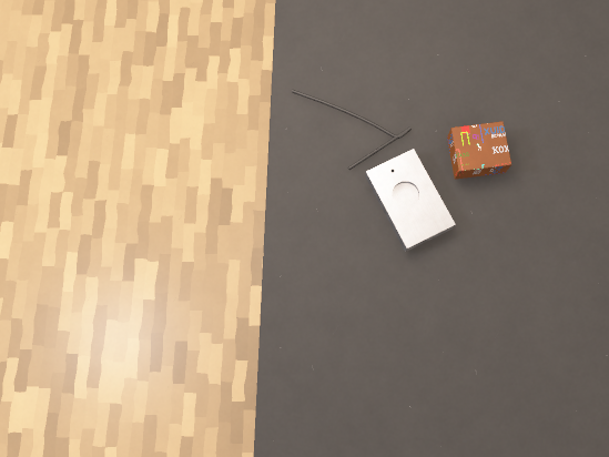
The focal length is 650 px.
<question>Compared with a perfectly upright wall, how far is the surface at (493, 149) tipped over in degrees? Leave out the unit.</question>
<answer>90</answer>
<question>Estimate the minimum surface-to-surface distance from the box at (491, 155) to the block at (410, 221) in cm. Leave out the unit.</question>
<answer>4.0</answer>
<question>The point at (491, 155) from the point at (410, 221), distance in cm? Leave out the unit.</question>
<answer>15.9</answer>
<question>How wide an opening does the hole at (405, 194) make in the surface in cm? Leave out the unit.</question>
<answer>4.2</answer>
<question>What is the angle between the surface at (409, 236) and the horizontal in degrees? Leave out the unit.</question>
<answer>1</answer>
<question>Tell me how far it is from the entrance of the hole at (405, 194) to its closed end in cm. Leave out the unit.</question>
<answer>0.9</answer>
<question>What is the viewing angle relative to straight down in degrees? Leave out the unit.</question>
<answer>13</answer>
